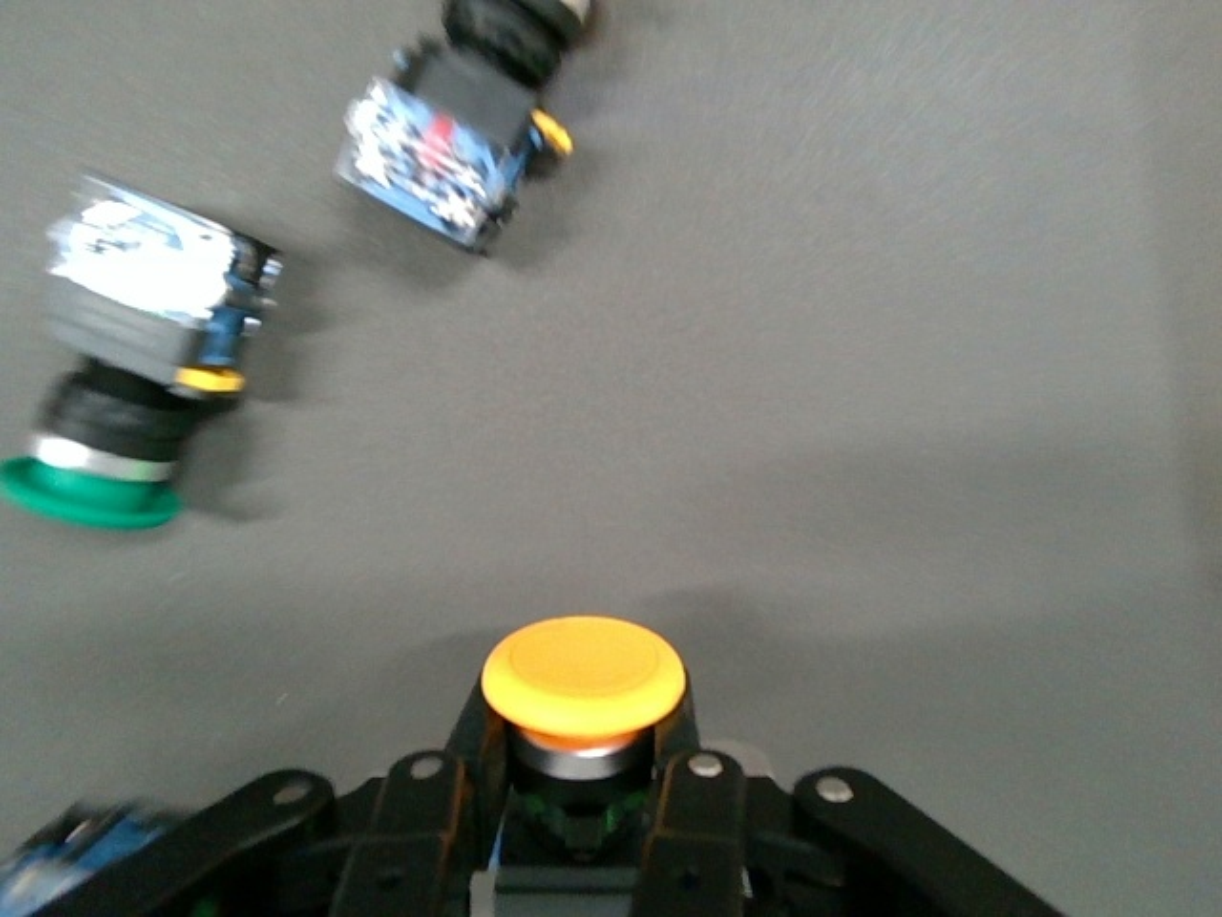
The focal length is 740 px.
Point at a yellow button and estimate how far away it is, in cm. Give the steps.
Pixel: (579, 679)
Opposite edges: (482, 680), (684, 680)
Span in the image = 684 − 482 = 202 px
Physical span ≈ 3.9 cm
Depth = focal length × physical span / span in the image = 740 × 3.9 / 202 = 14.3 cm
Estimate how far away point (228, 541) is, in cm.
20.4
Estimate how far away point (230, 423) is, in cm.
19.9
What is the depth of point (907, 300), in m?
0.202
